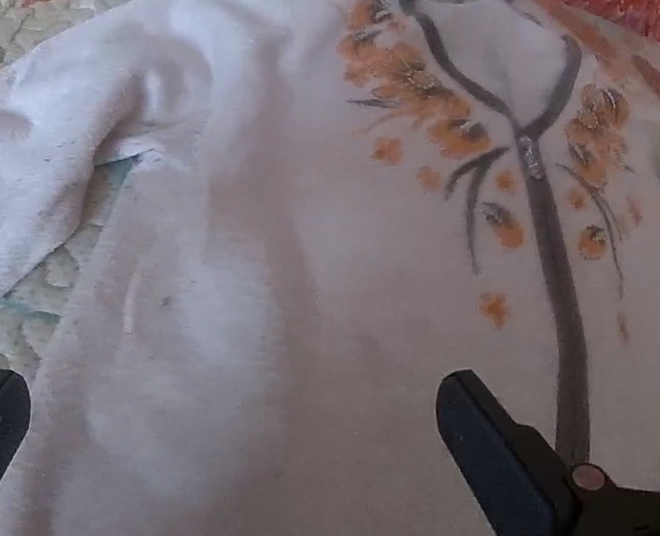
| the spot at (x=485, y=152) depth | 10.2 inches. |
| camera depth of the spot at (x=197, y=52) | 10.0 inches. |
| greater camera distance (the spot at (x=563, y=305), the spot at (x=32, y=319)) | The spot at (x=563, y=305). |
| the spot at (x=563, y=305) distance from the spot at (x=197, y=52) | 9.6 inches. |
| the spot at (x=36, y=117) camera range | 8.1 inches. |
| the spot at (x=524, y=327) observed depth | 8.2 inches. |
